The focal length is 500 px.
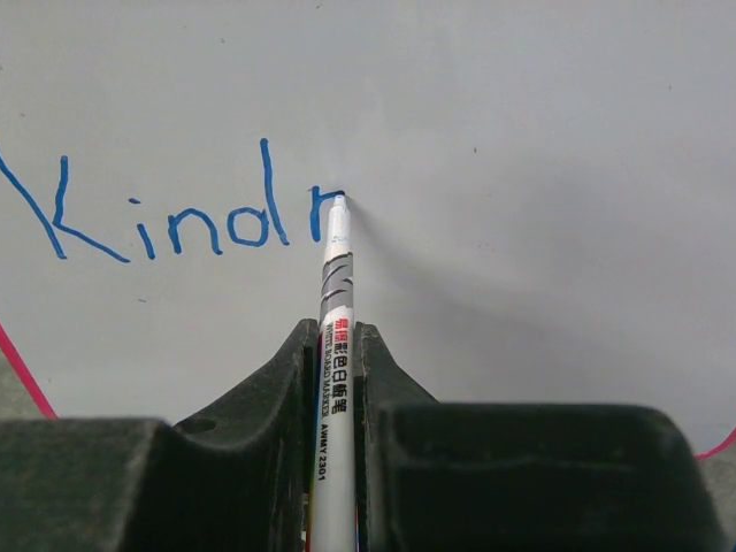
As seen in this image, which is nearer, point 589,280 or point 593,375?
point 589,280

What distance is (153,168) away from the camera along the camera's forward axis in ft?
0.577

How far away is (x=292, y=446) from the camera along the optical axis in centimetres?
8.5

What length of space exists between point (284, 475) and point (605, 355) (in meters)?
0.234

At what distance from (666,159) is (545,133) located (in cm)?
5.3

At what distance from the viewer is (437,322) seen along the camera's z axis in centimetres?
23.7

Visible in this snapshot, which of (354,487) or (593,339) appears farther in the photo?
(593,339)

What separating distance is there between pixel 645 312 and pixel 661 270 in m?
0.026

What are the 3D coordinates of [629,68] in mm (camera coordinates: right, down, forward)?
(89, -71, 170)

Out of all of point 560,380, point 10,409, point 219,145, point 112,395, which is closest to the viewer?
point 219,145

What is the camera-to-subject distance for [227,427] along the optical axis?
0.247ft

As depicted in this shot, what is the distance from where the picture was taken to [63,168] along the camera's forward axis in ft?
0.566

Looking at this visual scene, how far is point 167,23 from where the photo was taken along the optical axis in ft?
0.484

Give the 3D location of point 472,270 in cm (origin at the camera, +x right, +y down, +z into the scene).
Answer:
(4.5, -0.2, 21.9)

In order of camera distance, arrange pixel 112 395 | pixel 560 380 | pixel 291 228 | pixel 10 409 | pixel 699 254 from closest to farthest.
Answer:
pixel 291 228
pixel 699 254
pixel 112 395
pixel 560 380
pixel 10 409

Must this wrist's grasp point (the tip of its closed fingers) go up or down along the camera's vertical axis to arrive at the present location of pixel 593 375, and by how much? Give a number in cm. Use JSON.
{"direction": "down", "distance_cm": 3.7}

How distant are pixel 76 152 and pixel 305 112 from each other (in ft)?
0.264

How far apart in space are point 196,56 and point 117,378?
0.533 feet

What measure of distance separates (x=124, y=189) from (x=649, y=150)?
0.197 m

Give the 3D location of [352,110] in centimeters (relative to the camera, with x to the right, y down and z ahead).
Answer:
(-0.5, -5.6, 17.0)

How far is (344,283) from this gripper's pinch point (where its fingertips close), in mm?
16

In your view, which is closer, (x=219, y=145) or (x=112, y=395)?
(x=219, y=145)

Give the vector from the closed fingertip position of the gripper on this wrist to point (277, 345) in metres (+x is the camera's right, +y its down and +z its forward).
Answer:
(-0.035, 0.015, 0.088)

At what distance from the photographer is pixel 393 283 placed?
22.0 cm

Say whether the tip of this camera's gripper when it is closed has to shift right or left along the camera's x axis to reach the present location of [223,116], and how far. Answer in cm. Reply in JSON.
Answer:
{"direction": "left", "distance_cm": 4.1}

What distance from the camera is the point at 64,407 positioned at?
0.823ft

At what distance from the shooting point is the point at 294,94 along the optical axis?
165 millimetres
